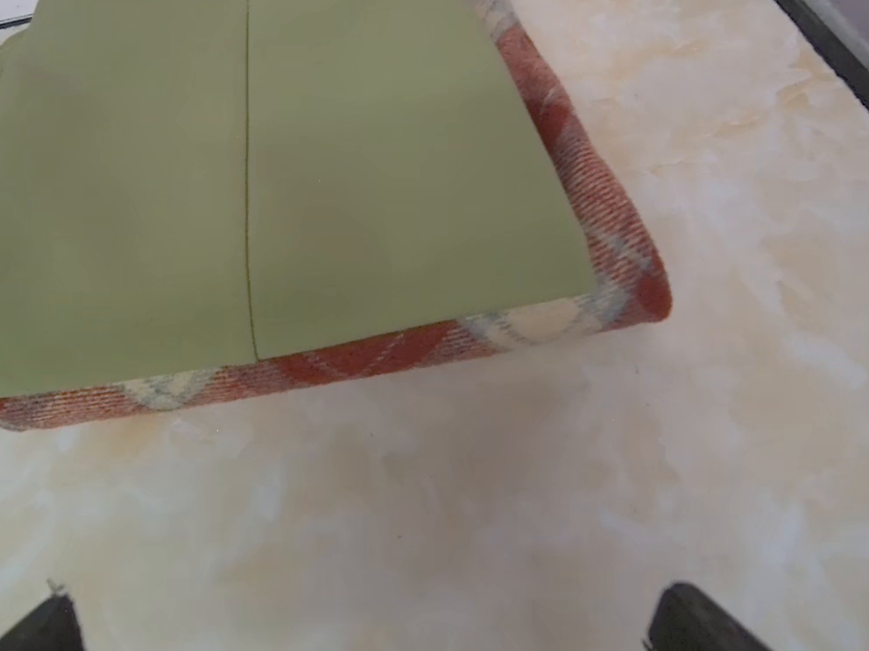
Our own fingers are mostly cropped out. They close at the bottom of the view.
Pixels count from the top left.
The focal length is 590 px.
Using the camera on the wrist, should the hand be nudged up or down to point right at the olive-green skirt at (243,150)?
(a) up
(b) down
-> a
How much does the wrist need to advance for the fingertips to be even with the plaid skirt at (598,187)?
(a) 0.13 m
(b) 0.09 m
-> a
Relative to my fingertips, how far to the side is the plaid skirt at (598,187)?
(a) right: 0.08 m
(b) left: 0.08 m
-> a
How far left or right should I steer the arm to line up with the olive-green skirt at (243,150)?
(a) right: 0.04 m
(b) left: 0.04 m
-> b
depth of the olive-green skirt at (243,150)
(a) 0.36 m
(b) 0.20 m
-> b
